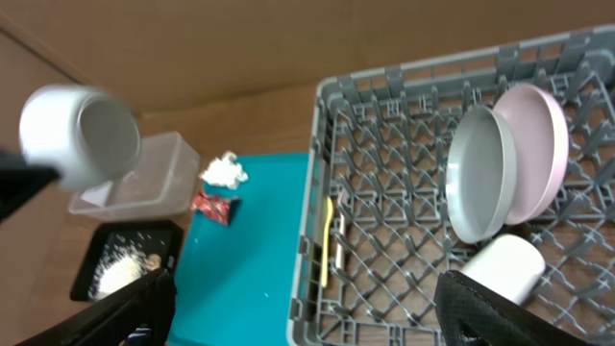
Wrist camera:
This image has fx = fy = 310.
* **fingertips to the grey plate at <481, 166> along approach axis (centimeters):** 32.8
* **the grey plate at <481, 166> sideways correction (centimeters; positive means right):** 24.6
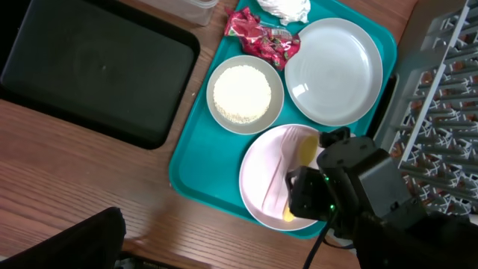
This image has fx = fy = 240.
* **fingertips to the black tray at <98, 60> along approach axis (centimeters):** 31.7
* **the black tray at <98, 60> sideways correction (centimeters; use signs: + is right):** -22.0
